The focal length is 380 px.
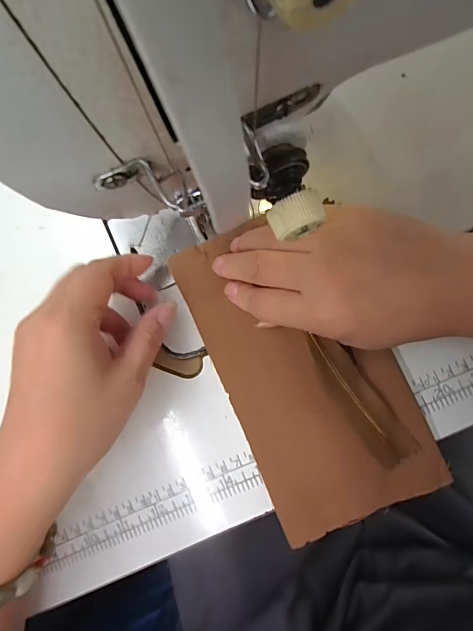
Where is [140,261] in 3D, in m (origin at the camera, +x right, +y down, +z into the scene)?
(-0.063, -0.035, 0.250)

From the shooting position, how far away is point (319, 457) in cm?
25.0

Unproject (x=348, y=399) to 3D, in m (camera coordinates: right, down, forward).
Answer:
(0.072, 0.054, 0.244)

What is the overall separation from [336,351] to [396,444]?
0.232 feet

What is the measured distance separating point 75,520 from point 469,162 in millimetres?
361

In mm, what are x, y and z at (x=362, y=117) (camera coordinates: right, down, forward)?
(89, -140, 270)

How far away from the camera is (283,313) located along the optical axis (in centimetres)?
21.5

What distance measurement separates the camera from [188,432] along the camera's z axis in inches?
10.30

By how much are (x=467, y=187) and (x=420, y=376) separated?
130 mm

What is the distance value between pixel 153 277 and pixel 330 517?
200mm

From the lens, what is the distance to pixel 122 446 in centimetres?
26.2

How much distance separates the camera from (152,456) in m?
0.26

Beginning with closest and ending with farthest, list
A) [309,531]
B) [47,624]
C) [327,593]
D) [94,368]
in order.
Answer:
[94,368], [309,531], [327,593], [47,624]

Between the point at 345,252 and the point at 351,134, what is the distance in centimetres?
12.6

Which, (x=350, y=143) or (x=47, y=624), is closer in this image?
(x=350, y=143)

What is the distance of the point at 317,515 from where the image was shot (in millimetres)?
246

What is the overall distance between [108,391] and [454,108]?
0.29m

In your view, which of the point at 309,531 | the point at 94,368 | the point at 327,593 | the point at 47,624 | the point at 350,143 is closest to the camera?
the point at 94,368

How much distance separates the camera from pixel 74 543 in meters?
0.26

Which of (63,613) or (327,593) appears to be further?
(63,613)

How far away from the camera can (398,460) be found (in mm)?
242

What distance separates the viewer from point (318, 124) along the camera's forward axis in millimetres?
271

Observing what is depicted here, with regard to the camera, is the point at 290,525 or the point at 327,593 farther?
the point at 327,593
